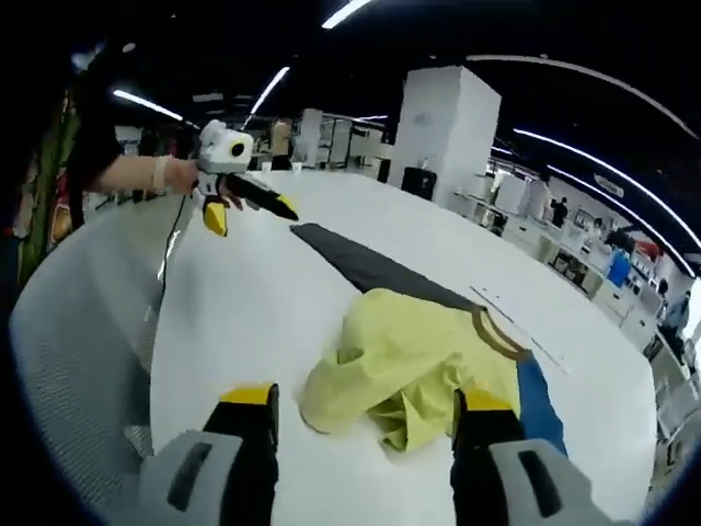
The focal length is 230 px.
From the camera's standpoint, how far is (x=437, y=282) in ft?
1.50

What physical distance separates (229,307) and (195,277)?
116mm

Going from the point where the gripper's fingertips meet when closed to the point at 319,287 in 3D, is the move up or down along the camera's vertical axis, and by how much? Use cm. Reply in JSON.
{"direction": "up", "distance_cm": 4.3}

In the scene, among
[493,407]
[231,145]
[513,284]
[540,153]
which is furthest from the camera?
[540,153]

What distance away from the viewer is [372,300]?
1.095ft

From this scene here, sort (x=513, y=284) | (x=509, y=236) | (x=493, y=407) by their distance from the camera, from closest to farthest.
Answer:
1. (x=493, y=407)
2. (x=513, y=284)
3. (x=509, y=236)

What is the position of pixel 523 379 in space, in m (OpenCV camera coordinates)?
(0.234, 0.145, 0.255)

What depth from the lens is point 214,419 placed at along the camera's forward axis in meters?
0.07

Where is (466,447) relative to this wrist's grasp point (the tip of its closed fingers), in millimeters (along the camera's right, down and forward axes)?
(25, 3, -68)

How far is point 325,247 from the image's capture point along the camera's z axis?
504 millimetres

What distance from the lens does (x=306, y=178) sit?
1329mm

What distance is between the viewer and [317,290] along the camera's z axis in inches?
14.36

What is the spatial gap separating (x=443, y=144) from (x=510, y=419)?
9.828ft

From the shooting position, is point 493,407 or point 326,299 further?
point 326,299

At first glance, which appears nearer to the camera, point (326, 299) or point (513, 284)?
point (326, 299)

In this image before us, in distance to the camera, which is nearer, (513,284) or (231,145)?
(231,145)

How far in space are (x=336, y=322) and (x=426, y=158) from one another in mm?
2852

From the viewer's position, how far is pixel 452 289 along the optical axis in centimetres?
44.4

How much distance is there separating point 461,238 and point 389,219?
272 mm

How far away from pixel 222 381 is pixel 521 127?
5864mm

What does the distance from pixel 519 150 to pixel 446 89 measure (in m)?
3.99

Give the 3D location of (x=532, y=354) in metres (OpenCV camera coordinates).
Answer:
(0.287, 0.125, 0.297)

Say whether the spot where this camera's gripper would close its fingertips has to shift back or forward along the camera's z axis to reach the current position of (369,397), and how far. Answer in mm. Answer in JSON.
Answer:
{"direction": "forward", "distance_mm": 55}

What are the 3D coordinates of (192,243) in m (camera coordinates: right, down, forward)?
(-0.392, -0.084, 0.423)

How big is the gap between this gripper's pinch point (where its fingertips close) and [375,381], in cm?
5.9

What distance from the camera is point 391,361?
19.7 centimetres

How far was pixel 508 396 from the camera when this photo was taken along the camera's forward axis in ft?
0.76
